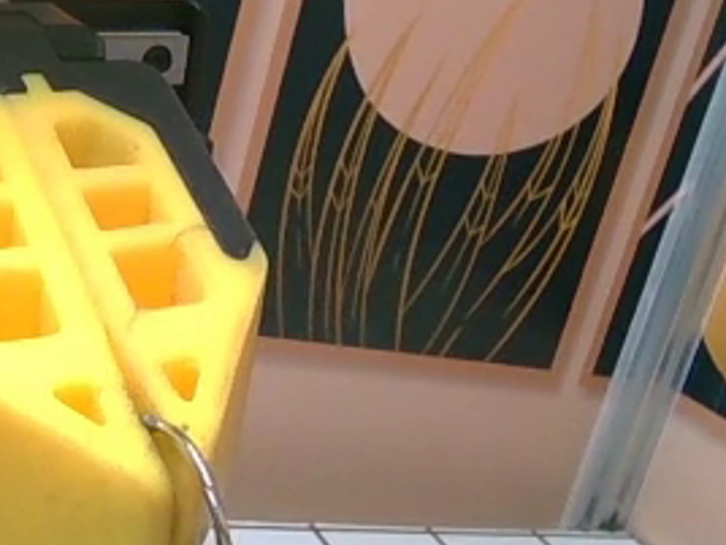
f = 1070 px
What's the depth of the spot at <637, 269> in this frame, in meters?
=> around 0.942m
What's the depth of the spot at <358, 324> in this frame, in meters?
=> around 0.830m
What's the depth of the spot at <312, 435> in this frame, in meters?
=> around 0.835m
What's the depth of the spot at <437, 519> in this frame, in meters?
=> around 0.920m
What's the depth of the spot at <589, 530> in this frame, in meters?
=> around 0.994m
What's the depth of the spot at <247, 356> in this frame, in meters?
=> around 0.127m
